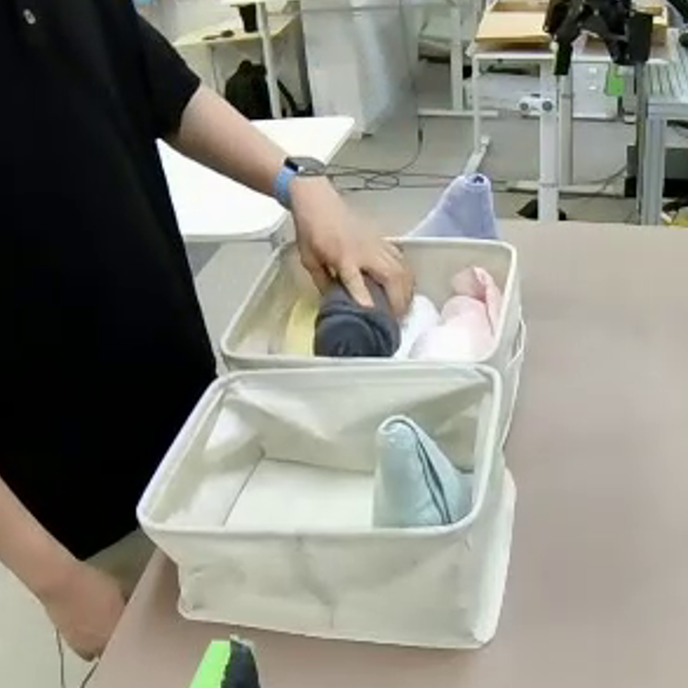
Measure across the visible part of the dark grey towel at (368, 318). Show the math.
Real span ≈ 8.0 cm
Edges: (318, 321), (396, 317)
Apparent span = √((396 − 318)² + (321 − 317)²) = 78 px
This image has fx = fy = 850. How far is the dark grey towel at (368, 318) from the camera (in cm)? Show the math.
Depth = focal length × real span ÷ apparent span = 850 × 8.0 ÷ 78 = 87.2 cm
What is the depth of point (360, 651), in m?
0.682
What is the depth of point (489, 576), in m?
0.708
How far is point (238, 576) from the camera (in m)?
0.672
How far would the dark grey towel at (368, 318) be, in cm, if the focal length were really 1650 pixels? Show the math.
Depth = focal length × real span ÷ apparent span = 1650 × 8.0 ÷ 78 = 169.2 cm
